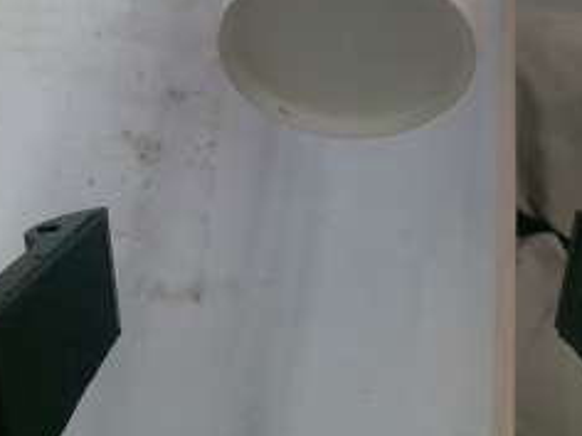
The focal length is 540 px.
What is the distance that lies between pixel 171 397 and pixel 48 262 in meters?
0.169

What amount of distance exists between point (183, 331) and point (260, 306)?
3.6 centimetres

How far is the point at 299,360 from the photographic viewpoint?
23.9cm

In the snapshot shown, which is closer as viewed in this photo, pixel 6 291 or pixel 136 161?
pixel 6 291

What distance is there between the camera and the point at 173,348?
9.28 inches

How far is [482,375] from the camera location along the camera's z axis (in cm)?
24.5

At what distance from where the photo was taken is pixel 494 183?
0.267 metres

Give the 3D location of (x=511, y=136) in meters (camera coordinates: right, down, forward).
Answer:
(0.112, -0.041, 0.274)

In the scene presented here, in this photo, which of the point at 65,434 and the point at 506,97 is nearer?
the point at 65,434

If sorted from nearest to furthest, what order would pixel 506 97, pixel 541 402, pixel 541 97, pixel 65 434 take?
pixel 65 434 < pixel 506 97 < pixel 541 402 < pixel 541 97

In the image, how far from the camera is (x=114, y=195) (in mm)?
249

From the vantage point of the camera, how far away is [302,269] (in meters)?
0.249

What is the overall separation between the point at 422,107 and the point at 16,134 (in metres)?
0.203

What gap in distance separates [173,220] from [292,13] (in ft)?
0.506

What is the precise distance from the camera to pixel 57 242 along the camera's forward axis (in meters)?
0.085

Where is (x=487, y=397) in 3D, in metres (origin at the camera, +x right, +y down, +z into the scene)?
(0.090, 0.083, 0.243)

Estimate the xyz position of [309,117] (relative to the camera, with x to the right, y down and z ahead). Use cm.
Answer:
(0.5, -2.5, 13.6)

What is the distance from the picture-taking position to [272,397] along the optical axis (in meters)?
0.235

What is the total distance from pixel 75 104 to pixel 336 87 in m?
0.175

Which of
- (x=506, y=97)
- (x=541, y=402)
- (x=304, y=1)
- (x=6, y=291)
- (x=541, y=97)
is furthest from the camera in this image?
(x=541, y=97)

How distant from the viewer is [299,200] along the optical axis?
0.256 metres

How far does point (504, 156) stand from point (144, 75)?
184mm

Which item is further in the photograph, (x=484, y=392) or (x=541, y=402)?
(x=541, y=402)
